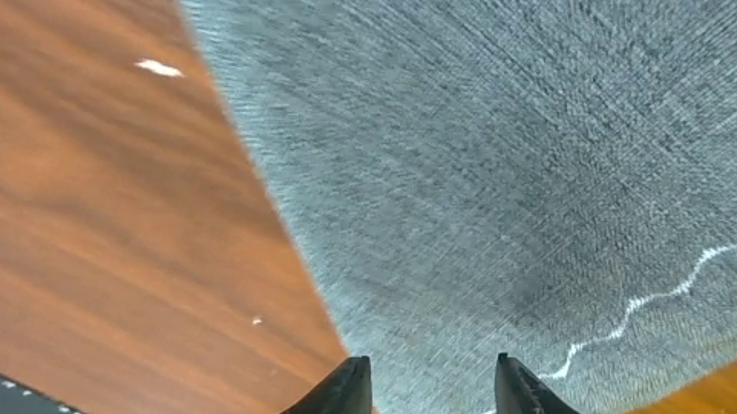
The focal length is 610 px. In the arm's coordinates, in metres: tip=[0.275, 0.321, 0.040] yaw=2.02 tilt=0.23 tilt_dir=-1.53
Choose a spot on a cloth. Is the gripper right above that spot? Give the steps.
Cloth: pixel (602, 149)
Going straight down, the gripper lands at: (449, 298)
Error right in the image ≈ 0.032 m
Error up in the image ≈ 0.053 m
Image right, in the arm's axes = (cos(yaw), sin(yaw)) = (cos(2.02), sin(2.02)) = (-0.434, 0.901)
Image up, in the arm's axes = (-sin(yaw), cos(yaw)) = (-0.901, -0.434)
Move = error right * image right + error up * image up = 0.032 * (-0.434, 0.901) + 0.053 * (-0.901, -0.434) = (-0.062, 0.006) m
Target = tip + move = (0.275, 0.321) + (-0.062, 0.006) = (0.213, 0.327) m
Length of the move = sqrt((-0.062)^2 + 0.006^2) = 0.062 m
Lined up (within 0.02 m)? 0.062 >= 0.02, so no
